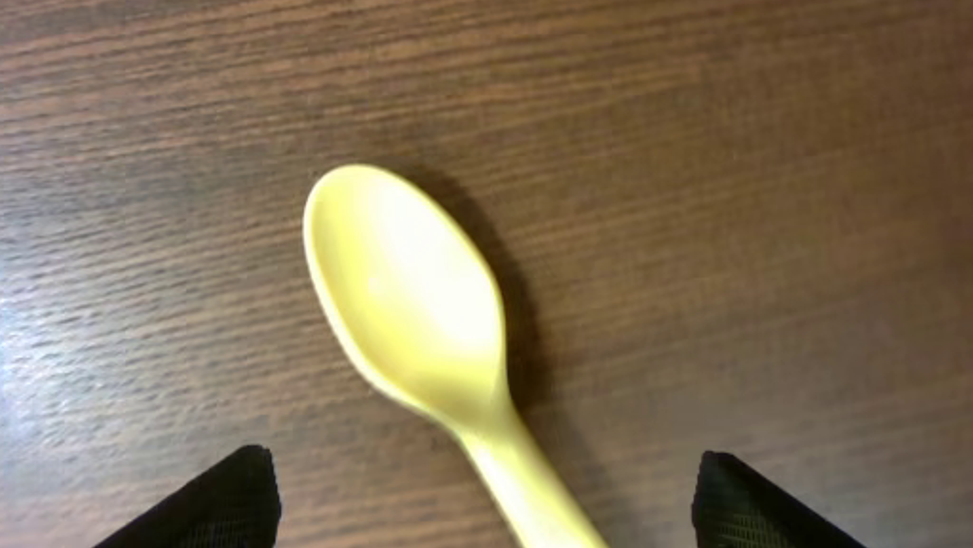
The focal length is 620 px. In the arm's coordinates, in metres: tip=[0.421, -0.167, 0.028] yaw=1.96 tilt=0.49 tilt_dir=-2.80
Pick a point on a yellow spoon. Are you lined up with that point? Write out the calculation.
Yellow spoon: at (403, 282)
Where the gripper would land: (480, 429)
Error right in the image: about -0.016 m
Error up in the image: about 0.030 m
Image right, in the arm's axes = (cos(yaw), sin(yaw)) = (cos(1.96), sin(1.96)) = (-0.379, 0.925)
Image up, in the arm's axes = (-sin(yaw), cos(yaw)) = (-0.925, -0.379)
Move = error right * image right + error up * image up = -0.016 * (-0.379, 0.925) + 0.030 * (-0.925, -0.379) = (-0.022, -0.026) m
New position = tip + move = (0.421, -0.167) + (-0.022, -0.026) = (0.399, -0.193) m
Length of the move = sqrt((-0.022)^2 + (-0.026)^2) = 0.034 m
Lined up (within 0.02 m)? 0.034 >= 0.02, so no
